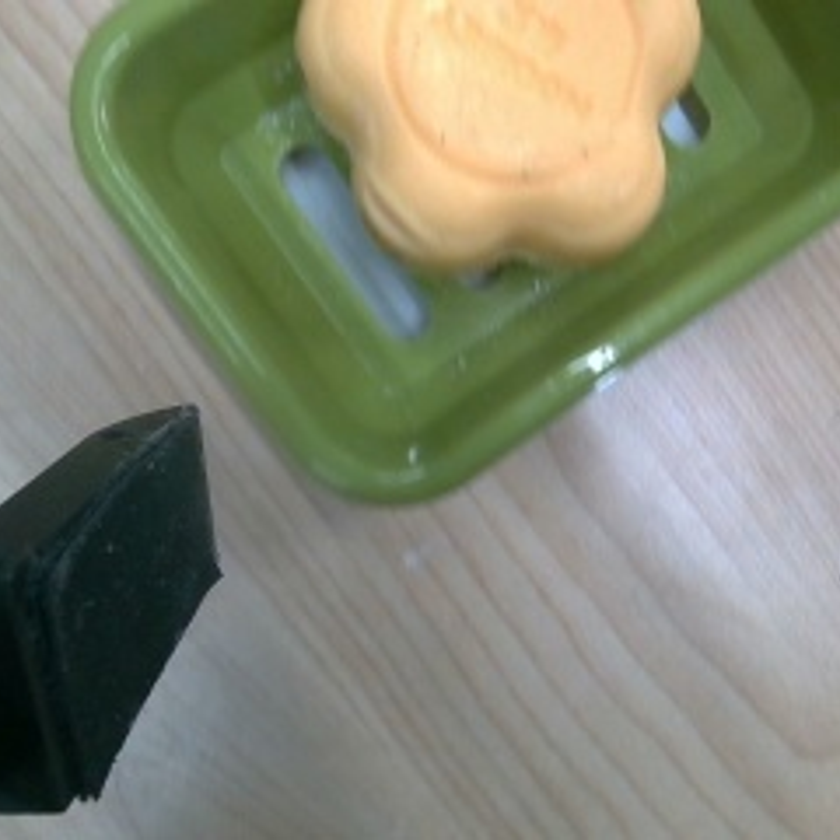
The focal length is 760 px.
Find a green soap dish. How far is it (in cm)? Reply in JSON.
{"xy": [393, 411], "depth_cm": 13.8}
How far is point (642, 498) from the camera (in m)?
0.166
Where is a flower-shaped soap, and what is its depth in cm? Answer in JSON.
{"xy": [491, 99], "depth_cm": 10.8}
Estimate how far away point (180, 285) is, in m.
0.116
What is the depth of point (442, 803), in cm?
16.6
